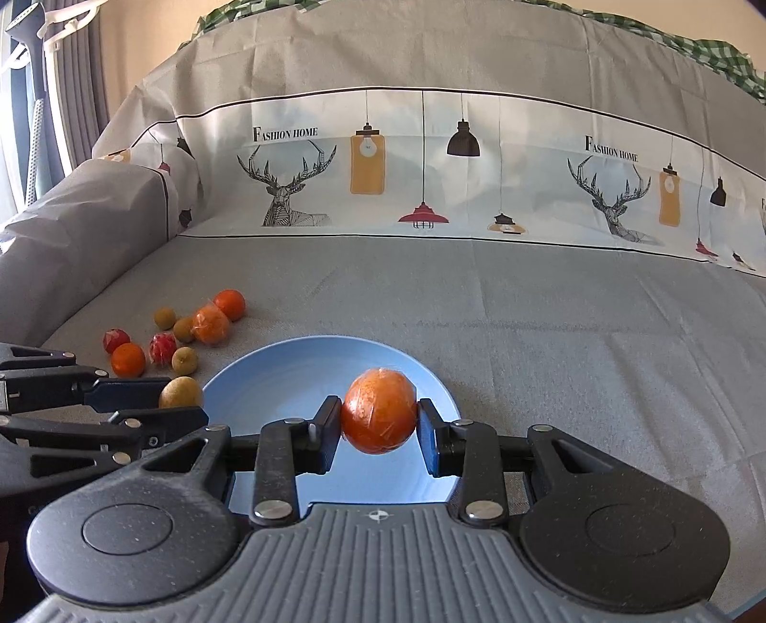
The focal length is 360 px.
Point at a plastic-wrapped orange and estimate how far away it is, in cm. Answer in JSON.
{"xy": [378, 414], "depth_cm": 12.7}
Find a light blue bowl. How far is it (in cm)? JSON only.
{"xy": [286, 379], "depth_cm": 29.0}
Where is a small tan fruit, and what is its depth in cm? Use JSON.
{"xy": [182, 392], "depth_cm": 16.7}
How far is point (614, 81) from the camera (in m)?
0.449
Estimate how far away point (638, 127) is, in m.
0.473
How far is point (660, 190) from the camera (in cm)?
51.0
